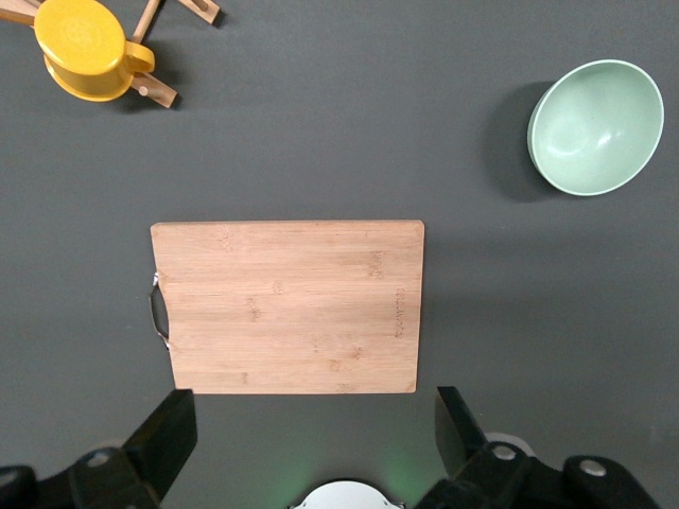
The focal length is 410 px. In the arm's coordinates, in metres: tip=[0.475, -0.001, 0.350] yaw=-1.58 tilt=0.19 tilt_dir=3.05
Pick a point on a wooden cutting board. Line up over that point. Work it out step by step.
Wooden cutting board: at (281, 306)
Spot straight below the gripper: (338, 233)
Offset right in the image ≈ -0.074 m
Offset up in the image ≈ -0.095 m
Image right, in the arm's axes = (cos(yaw), sin(yaw)) = (cos(-1.58), sin(-1.58)) = (-0.009, -1.000)
Image up, in the arm's axes = (-sin(yaw), cos(yaw)) = (1.000, -0.009)
Move = offset right × image right + offset up × image up = -0.074 × (-0.009, -1.000) + (-0.095) × (1.000, -0.009) = (-0.094, 0.075) m
Target = tip + move = (0.475, -0.001) + (-0.094, 0.075) = (0.381, 0.074) m
Distance to move = √((-0.094)² + 0.075²) = 0.120 m
Lined up before the move (within 0.02 m)? 0.120 ≥ 0.02, so no
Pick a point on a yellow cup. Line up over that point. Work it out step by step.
Yellow cup: at (90, 58)
Spot straight below the gripper: (338, 233)
Offset right in the image ≈ -0.211 m
Offset up in the image ≈ 0.180 m
Image right, in the arm's axes = (cos(yaw), sin(yaw)) = (cos(-1.58), sin(-1.58)) = (-0.009, -1.000)
Image up, in the arm's axes = (-sin(yaw), cos(yaw)) = (1.000, -0.009)
Move = offset right × image right + offset up × image up = -0.211 × (-0.009, -1.000) + 0.180 × (1.000, -0.009) = (0.182, 0.209) m
Target = tip + move = (0.475, -0.001) + (0.182, 0.209) = (0.657, 0.208) m
Distance to move = √(0.182² + 0.209²) = 0.277 m
Lined up before the move (within 0.02 m)? 0.277 ≥ 0.02, so no
